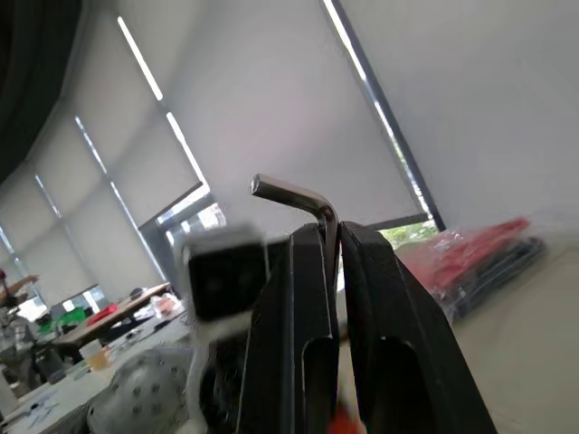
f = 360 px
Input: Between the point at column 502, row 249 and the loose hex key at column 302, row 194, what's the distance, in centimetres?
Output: ~57.8 centimeters
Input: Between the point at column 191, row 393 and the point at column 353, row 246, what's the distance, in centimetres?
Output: ~15.5 centimeters
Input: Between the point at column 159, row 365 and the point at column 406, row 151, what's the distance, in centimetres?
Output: ~104.5 centimeters
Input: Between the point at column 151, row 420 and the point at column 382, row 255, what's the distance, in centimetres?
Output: ~23.3 centimeters
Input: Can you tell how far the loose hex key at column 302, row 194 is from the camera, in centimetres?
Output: I'd say 9.9 centimeters.
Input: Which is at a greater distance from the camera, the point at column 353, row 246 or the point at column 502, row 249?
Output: That's the point at column 502, row 249.
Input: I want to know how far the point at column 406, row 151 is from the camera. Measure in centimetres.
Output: The depth is 113.1 centimeters.
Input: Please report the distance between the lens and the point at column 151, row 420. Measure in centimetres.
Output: The camera is 23.7 centimeters from the point at column 151, row 420.
